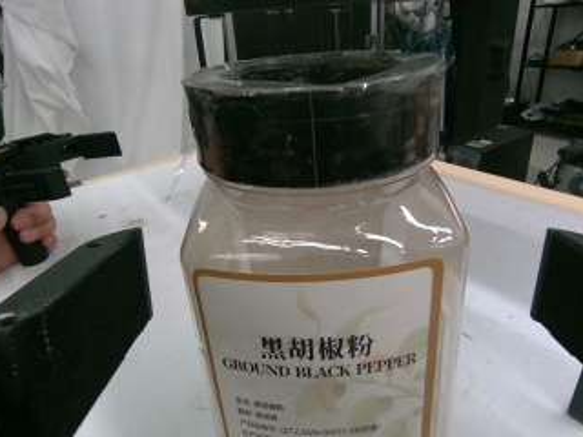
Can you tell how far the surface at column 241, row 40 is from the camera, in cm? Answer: 190.0 centimeters
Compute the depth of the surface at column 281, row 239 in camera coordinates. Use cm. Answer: 8.7 centimeters
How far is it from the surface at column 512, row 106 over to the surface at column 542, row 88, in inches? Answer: 9.4 inches
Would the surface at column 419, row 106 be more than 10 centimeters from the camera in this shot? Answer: no
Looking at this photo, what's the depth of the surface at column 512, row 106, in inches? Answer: 113.7 inches
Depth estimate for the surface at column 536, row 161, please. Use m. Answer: 2.244 meters
